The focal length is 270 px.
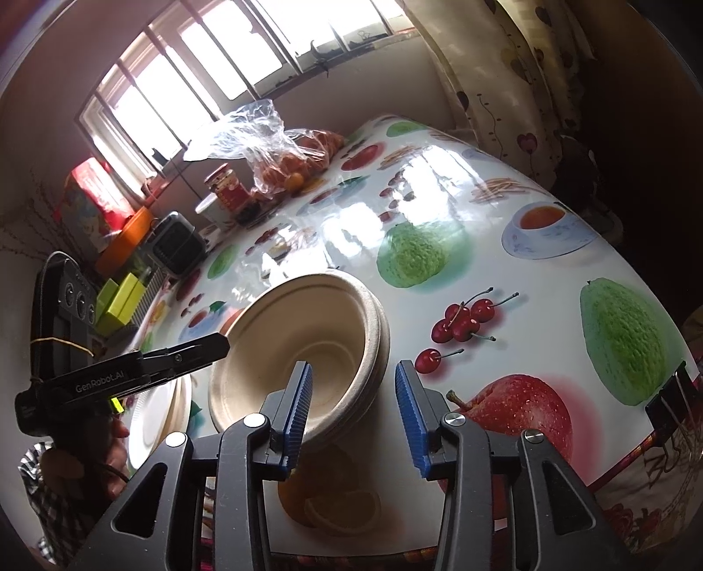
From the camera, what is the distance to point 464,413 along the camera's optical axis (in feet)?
0.466

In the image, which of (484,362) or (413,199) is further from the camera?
(413,199)

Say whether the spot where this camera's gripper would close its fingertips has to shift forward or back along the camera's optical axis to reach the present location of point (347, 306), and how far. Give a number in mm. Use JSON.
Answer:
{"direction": "forward", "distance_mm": 53}

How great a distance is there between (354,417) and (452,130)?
0.805 m

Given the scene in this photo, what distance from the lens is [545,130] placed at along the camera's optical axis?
338mm

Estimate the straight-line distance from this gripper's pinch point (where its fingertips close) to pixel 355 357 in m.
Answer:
0.059

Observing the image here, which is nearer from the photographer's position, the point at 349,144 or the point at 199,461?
the point at 199,461

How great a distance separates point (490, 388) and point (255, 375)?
0.166m

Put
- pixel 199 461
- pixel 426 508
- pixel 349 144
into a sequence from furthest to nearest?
pixel 349 144
pixel 426 508
pixel 199 461

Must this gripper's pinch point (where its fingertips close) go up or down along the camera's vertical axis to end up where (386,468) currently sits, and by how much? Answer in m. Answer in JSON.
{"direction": "down", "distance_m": 0.068}

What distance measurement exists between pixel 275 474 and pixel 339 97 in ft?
2.591

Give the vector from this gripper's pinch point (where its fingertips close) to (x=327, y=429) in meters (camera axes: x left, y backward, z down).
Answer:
(0.012, 0.013, 0.025)

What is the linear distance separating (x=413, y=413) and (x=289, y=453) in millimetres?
42

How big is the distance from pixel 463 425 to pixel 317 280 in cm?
14.3

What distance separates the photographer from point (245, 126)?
0.485 metres

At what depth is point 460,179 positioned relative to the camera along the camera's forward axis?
270 mm

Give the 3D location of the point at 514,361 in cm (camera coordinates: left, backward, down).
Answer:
(-10.0, -14.2, 3.8)

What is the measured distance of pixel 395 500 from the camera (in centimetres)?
12.6

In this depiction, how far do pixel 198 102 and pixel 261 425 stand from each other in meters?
0.891

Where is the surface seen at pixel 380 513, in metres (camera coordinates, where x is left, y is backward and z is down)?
(-0.018, -0.124, 0.128)

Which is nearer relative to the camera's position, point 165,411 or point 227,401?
point 227,401

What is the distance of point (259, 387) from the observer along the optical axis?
19.1 cm

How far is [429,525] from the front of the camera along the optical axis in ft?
0.353

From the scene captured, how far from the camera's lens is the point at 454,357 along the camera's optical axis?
167 mm

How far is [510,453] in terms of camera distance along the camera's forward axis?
0.062m

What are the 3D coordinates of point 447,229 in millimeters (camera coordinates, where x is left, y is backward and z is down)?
(-90, -237, -65)

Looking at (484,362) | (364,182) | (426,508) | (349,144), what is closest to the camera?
(426,508)
